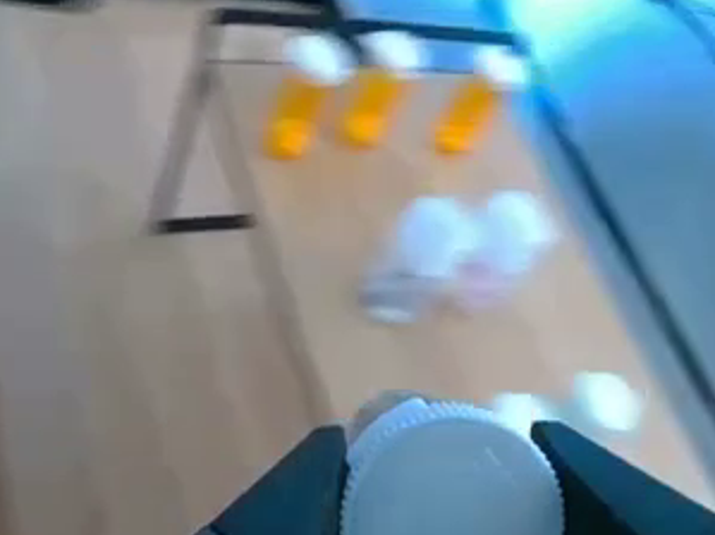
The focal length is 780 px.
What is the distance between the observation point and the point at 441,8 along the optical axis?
8.394ft

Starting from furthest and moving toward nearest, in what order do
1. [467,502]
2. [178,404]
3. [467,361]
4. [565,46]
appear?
[565,46] > [178,404] > [467,361] > [467,502]

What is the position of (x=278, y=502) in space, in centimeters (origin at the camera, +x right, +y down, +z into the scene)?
(-0.8, 2.4, 7.8)

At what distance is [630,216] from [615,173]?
168 mm

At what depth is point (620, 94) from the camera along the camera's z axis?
103.46 inches

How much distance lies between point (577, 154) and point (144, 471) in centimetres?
211.3

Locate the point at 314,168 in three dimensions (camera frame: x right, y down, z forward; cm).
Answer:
(-2.2, -5.1, 41.1)

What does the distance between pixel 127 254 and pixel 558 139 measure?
2.020 metres

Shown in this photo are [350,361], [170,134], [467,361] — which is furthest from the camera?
[170,134]

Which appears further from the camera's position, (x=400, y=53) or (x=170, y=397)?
(x=170, y=397)

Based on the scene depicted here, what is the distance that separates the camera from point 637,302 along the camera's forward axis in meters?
2.061

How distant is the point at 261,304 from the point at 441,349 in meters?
0.187

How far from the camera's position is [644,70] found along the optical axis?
2.782 m

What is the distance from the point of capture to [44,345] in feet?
1.487

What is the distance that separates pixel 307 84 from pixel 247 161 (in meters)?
0.053

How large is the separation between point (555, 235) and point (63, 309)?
0.298 meters

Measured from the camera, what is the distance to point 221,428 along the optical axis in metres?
0.466

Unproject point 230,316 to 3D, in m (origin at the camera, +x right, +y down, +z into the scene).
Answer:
(-0.083, 0.033, 0.514)

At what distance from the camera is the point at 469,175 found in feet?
1.489

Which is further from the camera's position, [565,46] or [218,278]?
[565,46]

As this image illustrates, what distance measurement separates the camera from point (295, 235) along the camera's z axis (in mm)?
380

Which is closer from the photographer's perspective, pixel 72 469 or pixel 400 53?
pixel 400 53

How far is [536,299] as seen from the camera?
41.8 cm
